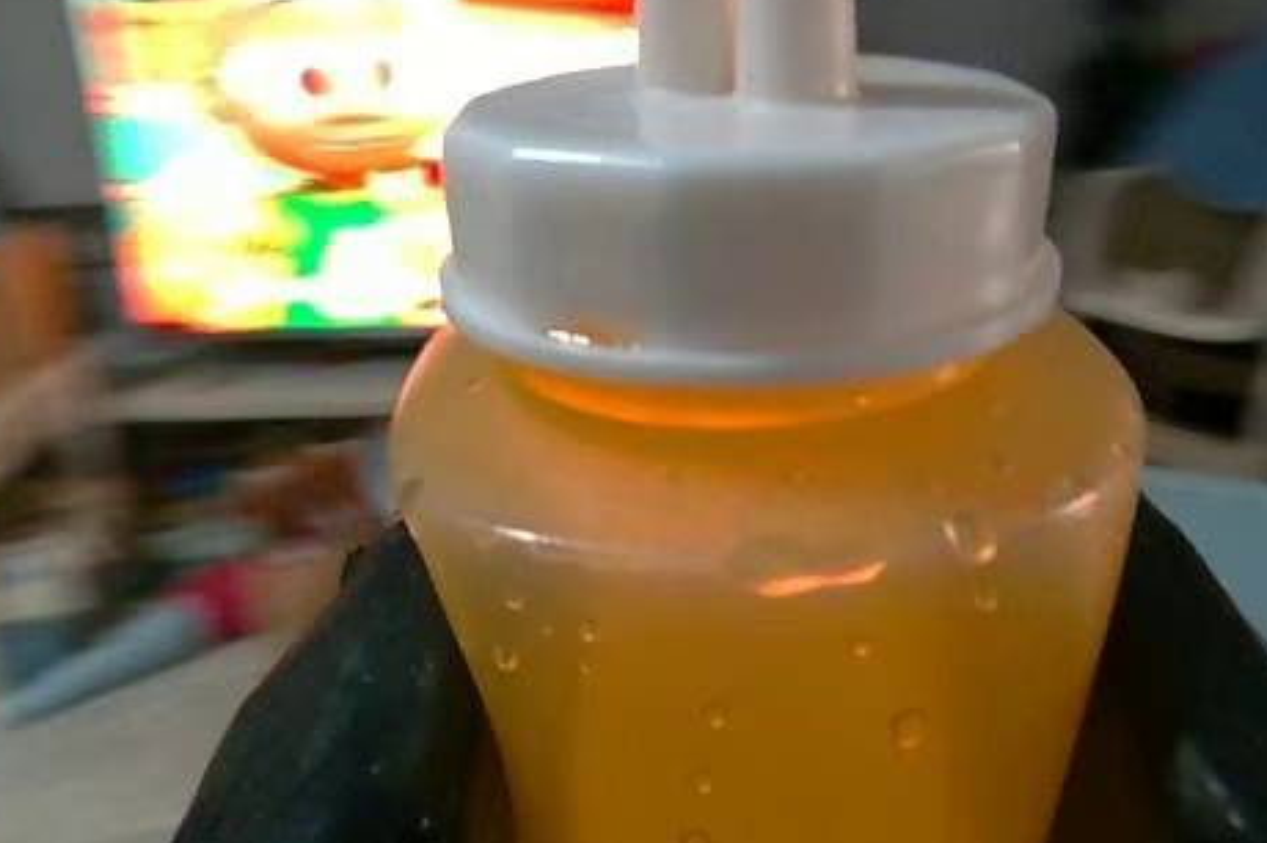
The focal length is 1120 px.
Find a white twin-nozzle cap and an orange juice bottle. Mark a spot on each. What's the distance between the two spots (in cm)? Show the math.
White twin-nozzle cap: at (750, 254), depth ≈ 5.6 cm
Orange juice bottle: at (772, 304), depth ≈ 5.7 cm
Gap across the image ≈ 0.3 cm
Depth gap = 5.7 - 5.6 = 0.1 cm
Straight-line distance = √(gap across the image² + depth gap²) = √(0.3² + 0.1²) = 0.3 cm
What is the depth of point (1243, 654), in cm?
6.1
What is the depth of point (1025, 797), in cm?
6.5
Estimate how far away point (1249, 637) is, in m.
0.063
